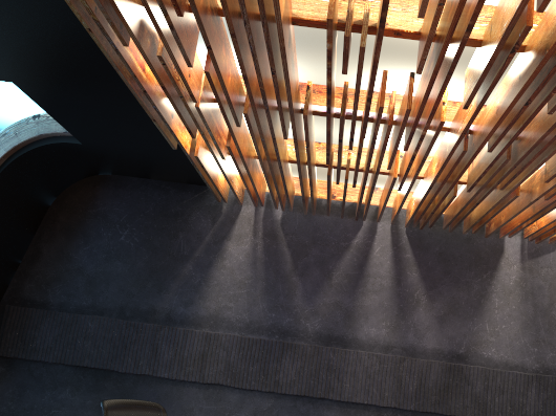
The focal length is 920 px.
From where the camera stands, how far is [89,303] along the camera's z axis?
8.99 metres

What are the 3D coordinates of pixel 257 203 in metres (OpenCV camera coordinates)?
(-0.19, -0.05, 8.97)

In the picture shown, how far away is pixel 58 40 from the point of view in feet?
15.9

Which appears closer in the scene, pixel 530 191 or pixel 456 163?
pixel 456 163

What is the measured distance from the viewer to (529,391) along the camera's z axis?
8.64 m

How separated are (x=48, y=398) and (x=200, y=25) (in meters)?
5.82

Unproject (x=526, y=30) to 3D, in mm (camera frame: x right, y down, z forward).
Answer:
(943, -665, 3395)

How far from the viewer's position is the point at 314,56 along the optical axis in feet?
20.3

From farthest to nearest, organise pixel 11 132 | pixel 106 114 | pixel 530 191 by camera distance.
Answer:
pixel 11 132, pixel 530 191, pixel 106 114

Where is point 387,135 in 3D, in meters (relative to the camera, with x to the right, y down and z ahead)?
(0.65, -0.42, 5.41)

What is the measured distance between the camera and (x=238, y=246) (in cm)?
899

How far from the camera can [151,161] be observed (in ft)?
26.4

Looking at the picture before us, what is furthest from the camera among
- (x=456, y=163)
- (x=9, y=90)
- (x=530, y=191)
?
(x=9, y=90)

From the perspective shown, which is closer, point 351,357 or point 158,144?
point 158,144

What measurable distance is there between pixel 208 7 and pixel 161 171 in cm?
468

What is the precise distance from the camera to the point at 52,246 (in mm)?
9084

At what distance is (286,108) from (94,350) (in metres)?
4.26

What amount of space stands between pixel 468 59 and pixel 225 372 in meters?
4.22

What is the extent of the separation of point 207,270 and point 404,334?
76.2 inches

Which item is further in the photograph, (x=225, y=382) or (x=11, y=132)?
(x=225, y=382)

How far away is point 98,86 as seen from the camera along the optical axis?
5682 millimetres

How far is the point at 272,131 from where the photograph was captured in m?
5.74

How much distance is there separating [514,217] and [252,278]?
8.71ft
